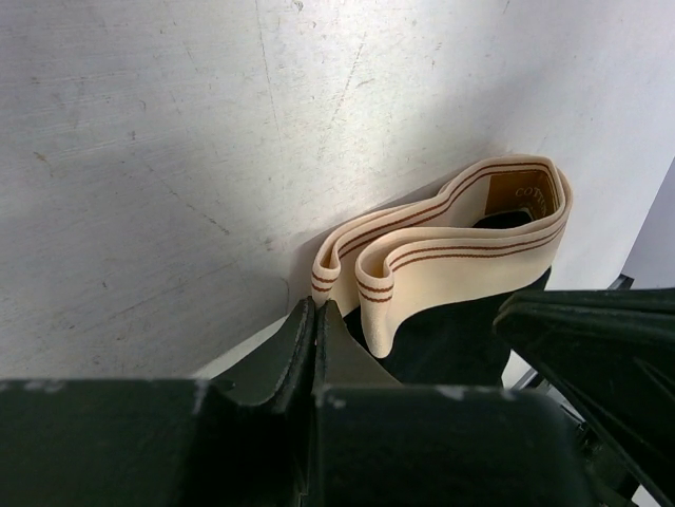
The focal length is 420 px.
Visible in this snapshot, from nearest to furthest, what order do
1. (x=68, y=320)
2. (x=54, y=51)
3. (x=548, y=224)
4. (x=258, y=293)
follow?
(x=54, y=51), (x=68, y=320), (x=258, y=293), (x=548, y=224)

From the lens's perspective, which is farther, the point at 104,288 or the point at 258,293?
the point at 258,293

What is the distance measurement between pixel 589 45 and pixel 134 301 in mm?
253

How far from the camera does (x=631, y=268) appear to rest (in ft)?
2.134

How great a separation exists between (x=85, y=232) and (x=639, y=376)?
0.469 feet

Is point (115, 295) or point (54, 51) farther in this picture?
point (115, 295)

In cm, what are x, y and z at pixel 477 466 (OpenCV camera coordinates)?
(1.0, 1.5, 2.9)

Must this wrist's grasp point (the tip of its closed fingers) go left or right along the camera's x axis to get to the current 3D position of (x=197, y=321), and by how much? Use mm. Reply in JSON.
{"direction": "left", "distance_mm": 37}

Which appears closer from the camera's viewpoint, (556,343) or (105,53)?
(105,53)

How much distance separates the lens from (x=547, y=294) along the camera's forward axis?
0.420 ft

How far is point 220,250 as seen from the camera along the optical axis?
121 mm

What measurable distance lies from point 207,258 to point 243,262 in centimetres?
1.3

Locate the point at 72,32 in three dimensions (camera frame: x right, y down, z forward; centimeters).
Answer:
(-4.9, -4.2, 7.7)

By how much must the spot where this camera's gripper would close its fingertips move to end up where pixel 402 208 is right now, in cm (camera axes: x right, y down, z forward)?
(3.1, -3.7, 1.3)

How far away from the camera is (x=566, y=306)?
0.121 meters

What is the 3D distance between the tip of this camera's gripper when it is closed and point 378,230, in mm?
35

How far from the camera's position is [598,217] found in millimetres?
383

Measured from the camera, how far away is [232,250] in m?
0.124

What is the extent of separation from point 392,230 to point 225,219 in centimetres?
6.9

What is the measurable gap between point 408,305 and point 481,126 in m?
0.088

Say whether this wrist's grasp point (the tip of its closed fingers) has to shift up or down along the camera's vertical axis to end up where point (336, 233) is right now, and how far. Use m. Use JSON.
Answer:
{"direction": "up", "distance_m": 0.026}

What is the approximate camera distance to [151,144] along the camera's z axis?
0.313ft

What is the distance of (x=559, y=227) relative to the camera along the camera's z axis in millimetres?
176

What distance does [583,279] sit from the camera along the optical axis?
456 mm

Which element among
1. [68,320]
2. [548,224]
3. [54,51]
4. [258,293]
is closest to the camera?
[54,51]

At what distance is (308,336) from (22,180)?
7.0 centimetres

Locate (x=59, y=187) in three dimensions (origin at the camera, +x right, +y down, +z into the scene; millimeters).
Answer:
(-58, -15, 87)
